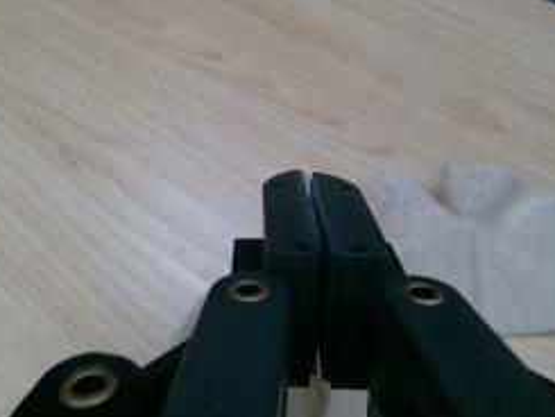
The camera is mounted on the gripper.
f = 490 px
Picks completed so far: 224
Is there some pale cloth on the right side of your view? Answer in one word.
Yes
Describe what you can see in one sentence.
A black two-fingered gripper with its jaws together is held over a light wood-grain surface, with a piece of pale fabric lying to the right.
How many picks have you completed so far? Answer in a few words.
224 picks
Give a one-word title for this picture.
Gripper
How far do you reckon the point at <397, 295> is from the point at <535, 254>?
205 millimetres
